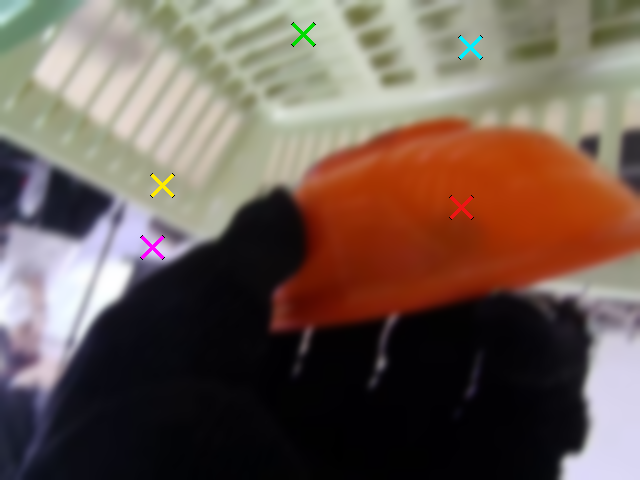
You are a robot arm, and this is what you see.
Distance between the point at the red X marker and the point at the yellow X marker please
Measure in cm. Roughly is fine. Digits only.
32
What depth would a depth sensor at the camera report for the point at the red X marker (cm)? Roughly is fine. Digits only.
9
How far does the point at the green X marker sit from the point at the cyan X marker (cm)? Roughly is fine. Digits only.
12
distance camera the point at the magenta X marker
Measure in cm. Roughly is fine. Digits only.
100
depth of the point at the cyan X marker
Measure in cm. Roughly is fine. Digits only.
26
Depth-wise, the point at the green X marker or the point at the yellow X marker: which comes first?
point at the green X marker
